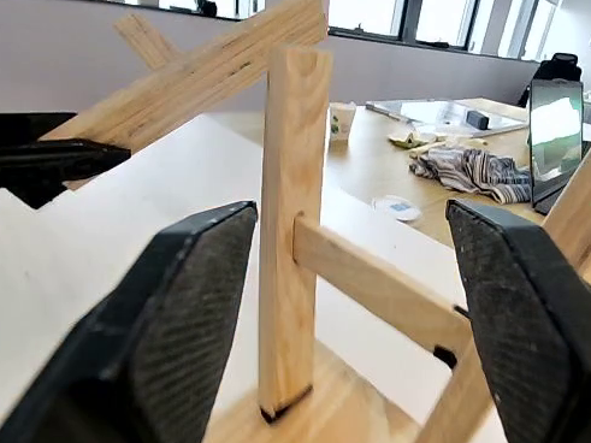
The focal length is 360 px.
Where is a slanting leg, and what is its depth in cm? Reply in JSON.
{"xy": [299, 71], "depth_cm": 20.5}
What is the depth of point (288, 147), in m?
0.210
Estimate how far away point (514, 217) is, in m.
0.084
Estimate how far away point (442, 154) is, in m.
0.843
